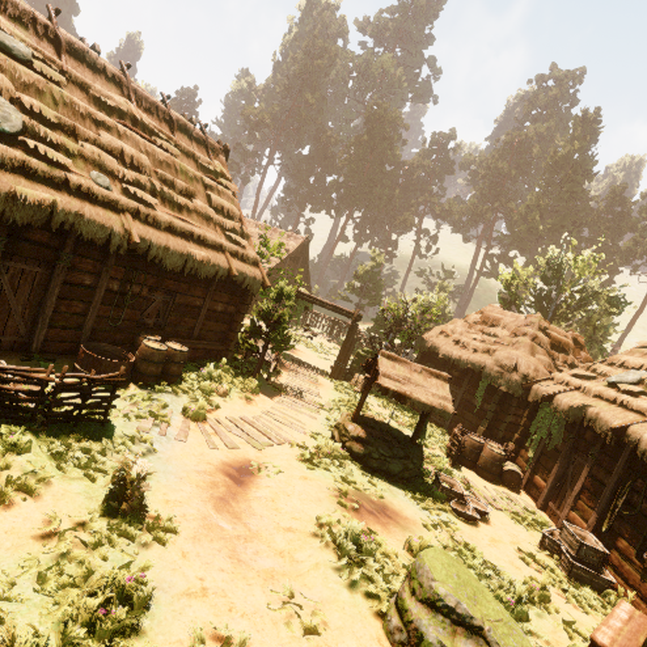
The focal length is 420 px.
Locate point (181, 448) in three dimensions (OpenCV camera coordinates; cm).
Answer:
(-289, 252, 824)

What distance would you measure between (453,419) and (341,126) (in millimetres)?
67243

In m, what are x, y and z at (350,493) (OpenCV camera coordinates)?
(0.54, 3.63, 9.00)

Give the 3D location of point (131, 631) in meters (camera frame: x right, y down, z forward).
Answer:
(-1.99, 3.19, 4.17)

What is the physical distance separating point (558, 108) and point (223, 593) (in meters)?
81.1

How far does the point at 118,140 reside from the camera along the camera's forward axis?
1114cm

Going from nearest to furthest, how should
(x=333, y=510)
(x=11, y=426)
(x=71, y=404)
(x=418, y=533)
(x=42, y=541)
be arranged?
(x=42, y=541) → (x=11, y=426) → (x=71, y=404) → (x=333, y=510) → (x=418, y=533)

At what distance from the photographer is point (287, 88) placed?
6338 centimetres

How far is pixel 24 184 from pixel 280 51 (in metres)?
85.4

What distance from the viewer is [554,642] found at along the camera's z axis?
23.1 ft

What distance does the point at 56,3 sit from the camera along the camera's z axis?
74.4m

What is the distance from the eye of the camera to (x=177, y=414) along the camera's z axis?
9714mm

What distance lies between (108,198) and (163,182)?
297cm

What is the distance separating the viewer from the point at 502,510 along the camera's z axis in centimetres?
1215

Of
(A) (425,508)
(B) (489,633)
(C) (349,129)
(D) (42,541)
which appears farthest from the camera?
(C) (349,129)

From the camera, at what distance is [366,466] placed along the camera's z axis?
10835 millimetres

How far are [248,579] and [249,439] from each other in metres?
4.48

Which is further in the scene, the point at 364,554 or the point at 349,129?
the point at 349,129

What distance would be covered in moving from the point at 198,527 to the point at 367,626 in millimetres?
2705

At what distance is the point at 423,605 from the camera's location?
544 cm

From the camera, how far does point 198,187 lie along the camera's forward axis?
14.2 meters

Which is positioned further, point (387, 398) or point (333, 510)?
point (387, 398)

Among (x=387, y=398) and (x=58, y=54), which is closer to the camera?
(x=58, y=54)
